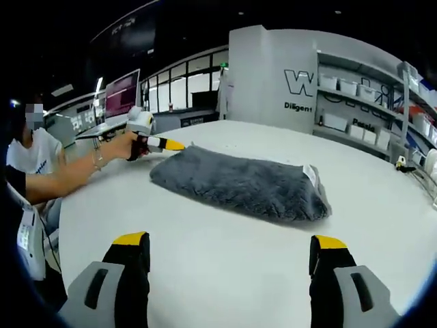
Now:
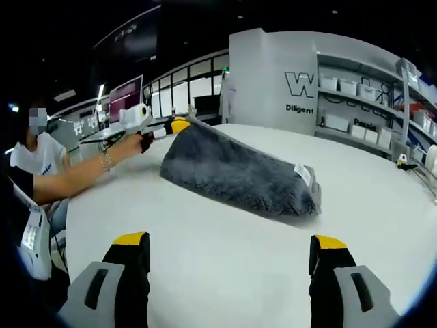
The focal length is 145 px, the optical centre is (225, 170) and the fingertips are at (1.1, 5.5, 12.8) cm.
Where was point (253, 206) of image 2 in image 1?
[263, 213]
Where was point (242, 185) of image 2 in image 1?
[249, 190]
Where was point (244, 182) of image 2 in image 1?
[250, 187]
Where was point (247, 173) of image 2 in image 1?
[250, 175]
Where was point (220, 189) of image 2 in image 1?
[224, 196]
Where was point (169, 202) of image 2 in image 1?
[165, 205]
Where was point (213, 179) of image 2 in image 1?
[214, 184]
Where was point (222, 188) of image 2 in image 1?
[227, 196]
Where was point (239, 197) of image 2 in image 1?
[247, 205]
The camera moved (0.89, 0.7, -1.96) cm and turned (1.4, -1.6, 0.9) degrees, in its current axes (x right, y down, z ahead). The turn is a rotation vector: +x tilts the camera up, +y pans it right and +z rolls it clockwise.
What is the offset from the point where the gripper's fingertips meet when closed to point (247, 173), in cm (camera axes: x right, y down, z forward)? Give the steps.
In image 1: (250, 175)
Lens distortion: small
With the camera's turn undone = (250, 175) rotated by (-1.4, 1.6, -0.9) degrees = (254, 178)
Disparity in x = 254 − 247 = 7 px, too small to triangulate
Depth ≈ 27.5 cm
Right of the camera ≈ 4.2 cm
Down from the camera ≈ 0.4 cm
From the fingertips = (right, down, depth) − fingertips = (4.2, 0.4, 27.5) − (1.1, 5.5, 12.8) = (3.1, -5.1, 14.7) cm
Between the fingers? no
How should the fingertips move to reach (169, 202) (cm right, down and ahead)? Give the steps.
In image 1: (165, 205)
Lens distortion: small
With the camera's turn undone = (165, 205) rotated by (-1.4, 1.6, -0.9) degrees = (170, 209)
Disparity in y = 209 − 202 = 7 px, too small to triangulate
Depth ≈ 26.3 cm
Right of the camera ≈ -10.9 cm
Down from the camera ≈ 6.2 cm
From the fingertips = (right, down, depth) − fingertips = (-10.9, 6.2, 26.3) − (1.1, 5.5, 12.8) = (-12.0, 0.7, 13.5) cm
Between the fingers? no
